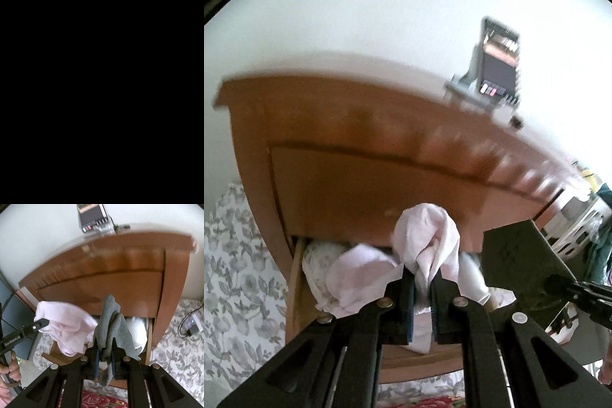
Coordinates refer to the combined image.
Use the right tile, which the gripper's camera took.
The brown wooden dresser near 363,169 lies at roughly 18.0cm from the camera.
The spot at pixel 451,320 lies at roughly 7.0cm from the camera.
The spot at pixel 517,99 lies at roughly 22.0cm from the camera.
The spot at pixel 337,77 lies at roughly 10.2cm from the camera.
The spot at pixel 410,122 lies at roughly 14.7cm from the camera.
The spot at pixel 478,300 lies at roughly 29.1cm from the camera.
